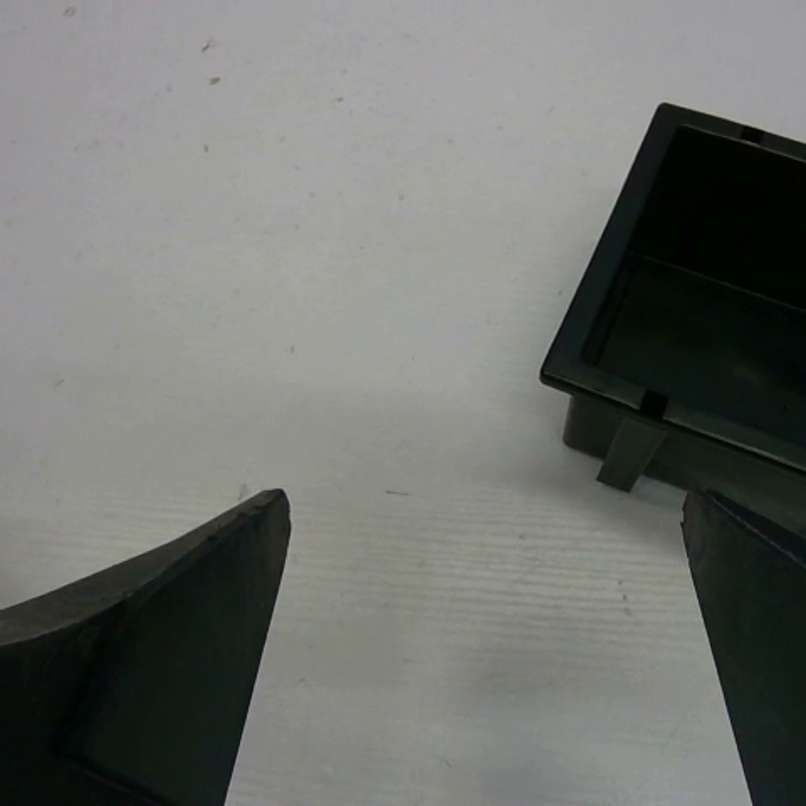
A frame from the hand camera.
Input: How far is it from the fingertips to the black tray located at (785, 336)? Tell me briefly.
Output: Looks like 7.4 in.
